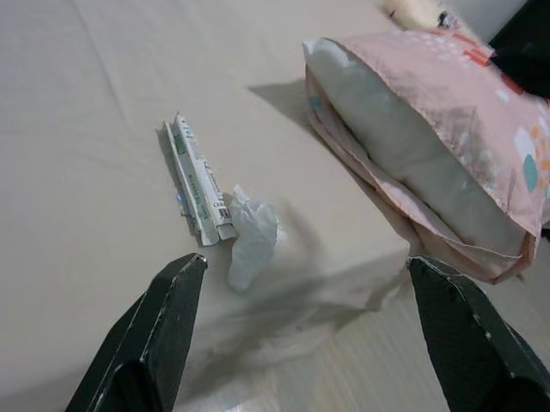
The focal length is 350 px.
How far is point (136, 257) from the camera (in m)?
0.29
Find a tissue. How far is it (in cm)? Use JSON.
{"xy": [252, 233], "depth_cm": 34.9}
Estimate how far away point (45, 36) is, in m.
0.39
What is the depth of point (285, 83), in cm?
55.7
